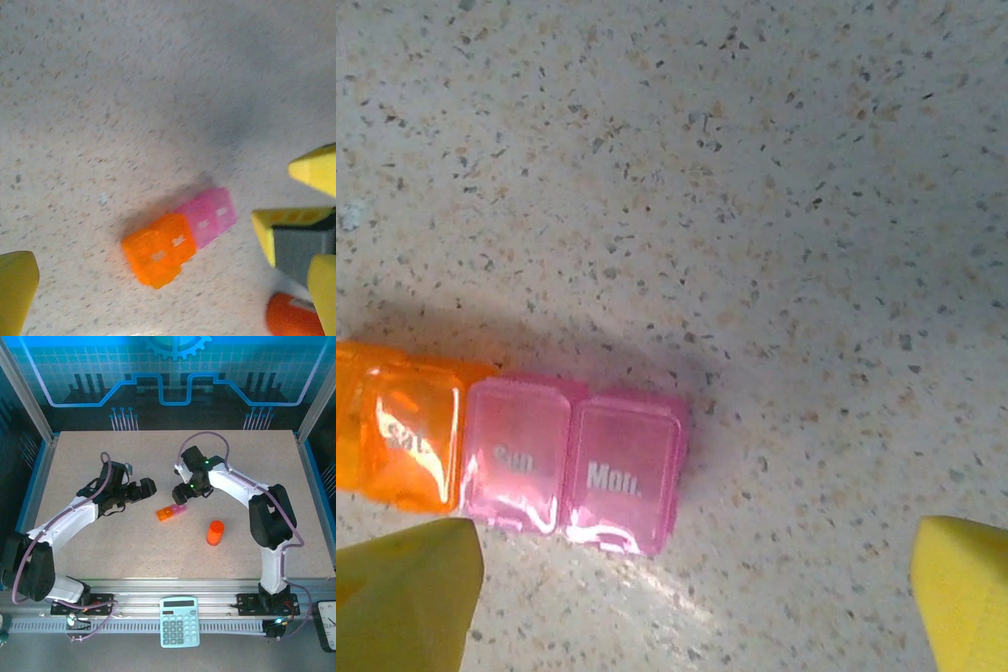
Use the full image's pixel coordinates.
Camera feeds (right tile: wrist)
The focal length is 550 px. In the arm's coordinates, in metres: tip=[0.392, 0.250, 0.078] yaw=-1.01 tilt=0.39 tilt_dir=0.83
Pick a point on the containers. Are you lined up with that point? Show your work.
Containers: at (468, 440)
Spot straight below the gripper: (718, 441)
Offset right in the image: about -0.064 m
Offset up in the image: about 0.005 m
Image right, in the arm's axes = (cos(yaw), sin(yaw)) = (cos(-1.01), sin(-1.01)) = (0.532, -0.847)
Image up, in the arm's axes = (-sin(yaw), cos(yaw)) = (0.847, 0.532)
Move = offset right * image right + offset up * image up = -0.064 * (0.532, -0.847) + 0.005 * (0.847, 0.532) = (-0.030, 0.057) m
New position = tip + move = (0.392, 0.250) + (-0.030, 0.057) = (0.362, 0.307) m
Length of the move = sqrt((-0.030)^2 + 0.057^2) = 0.064 m
Lined up (within 0.02 m)? 0.064 >= 0.02, so no
